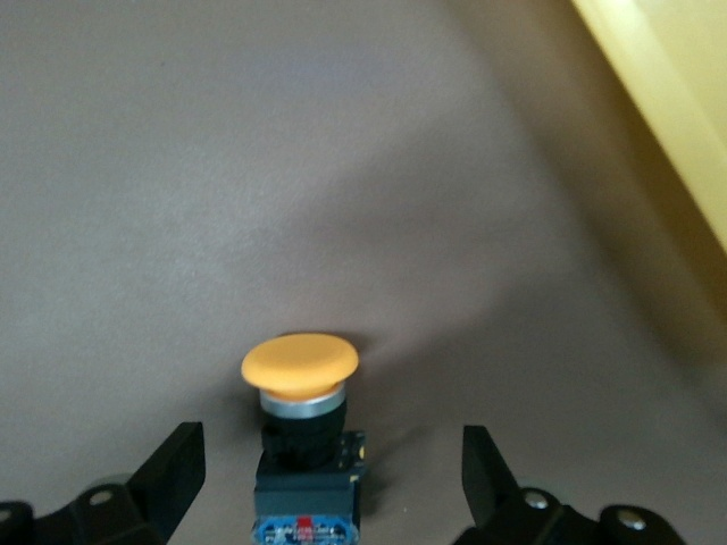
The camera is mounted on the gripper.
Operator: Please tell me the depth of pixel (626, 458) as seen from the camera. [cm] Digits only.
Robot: 17.3
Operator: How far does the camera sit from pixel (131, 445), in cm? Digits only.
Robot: 17.8
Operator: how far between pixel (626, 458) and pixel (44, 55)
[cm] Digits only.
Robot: 26.9
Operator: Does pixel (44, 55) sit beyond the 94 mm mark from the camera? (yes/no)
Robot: yes
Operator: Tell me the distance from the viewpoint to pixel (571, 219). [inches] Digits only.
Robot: 6.3
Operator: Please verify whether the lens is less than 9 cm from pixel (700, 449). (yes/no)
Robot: no
